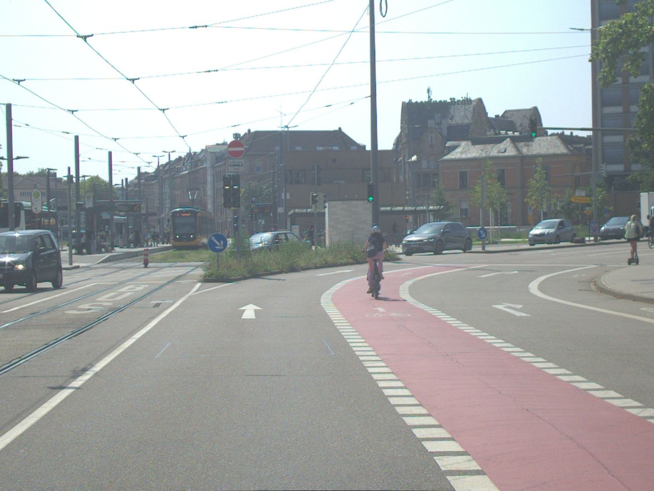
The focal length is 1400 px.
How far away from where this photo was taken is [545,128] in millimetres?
57919

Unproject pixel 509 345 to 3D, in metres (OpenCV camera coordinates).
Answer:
(2.42, 1.31, 18.56)

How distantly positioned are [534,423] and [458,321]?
1251 centimetres

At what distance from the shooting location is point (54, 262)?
38.1 metres

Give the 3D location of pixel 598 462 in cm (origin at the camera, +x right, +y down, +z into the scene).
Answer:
(176, 139, 907)

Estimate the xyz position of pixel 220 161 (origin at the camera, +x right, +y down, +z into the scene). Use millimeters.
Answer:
(-3463, -2734, 45718)

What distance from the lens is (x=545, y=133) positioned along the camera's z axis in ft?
191

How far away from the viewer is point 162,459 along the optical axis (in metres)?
9.44

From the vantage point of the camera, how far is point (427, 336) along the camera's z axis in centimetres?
2024

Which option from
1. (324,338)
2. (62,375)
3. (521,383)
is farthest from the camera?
(324,338)

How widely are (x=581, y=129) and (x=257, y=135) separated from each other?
1781 centimetres

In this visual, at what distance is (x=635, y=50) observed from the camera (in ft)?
173

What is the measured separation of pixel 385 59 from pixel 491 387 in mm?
46316

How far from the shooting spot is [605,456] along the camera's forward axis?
9.39m

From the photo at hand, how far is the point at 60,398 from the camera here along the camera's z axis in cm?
1282

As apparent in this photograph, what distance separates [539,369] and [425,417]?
163 inches

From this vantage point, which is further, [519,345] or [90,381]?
[519,345]

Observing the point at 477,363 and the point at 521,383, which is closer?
the point at 521,383

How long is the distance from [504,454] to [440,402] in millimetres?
3043

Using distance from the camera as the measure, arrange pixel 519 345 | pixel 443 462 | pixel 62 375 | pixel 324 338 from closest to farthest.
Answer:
pixel 443 462, pixel 62 375, pixel 519 345, pixel 324 338

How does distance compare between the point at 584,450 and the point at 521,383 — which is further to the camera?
the point at 521,383

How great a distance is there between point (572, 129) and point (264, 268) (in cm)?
1922

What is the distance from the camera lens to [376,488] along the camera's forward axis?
8174 millimetres
